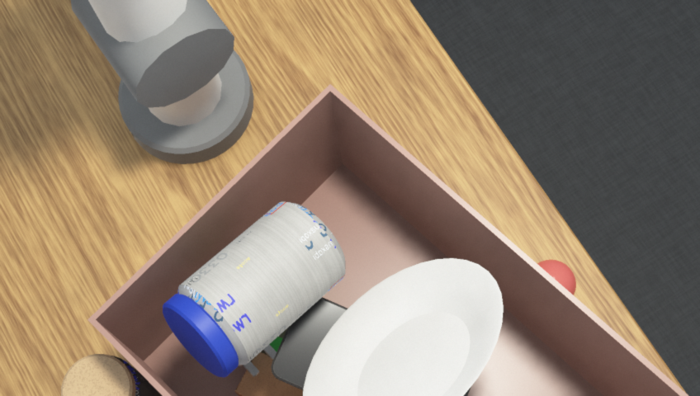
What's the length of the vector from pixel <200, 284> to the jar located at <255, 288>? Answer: Approximately 4.1 cm
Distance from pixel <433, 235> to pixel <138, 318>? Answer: Approximately 26.4 cm
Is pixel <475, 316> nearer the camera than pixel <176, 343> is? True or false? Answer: True
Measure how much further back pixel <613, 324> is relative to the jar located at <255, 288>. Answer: Approximately 17.2 cm
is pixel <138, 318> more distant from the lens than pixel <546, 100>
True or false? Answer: False
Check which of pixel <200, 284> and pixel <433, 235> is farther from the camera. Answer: Pixel <433, 235>
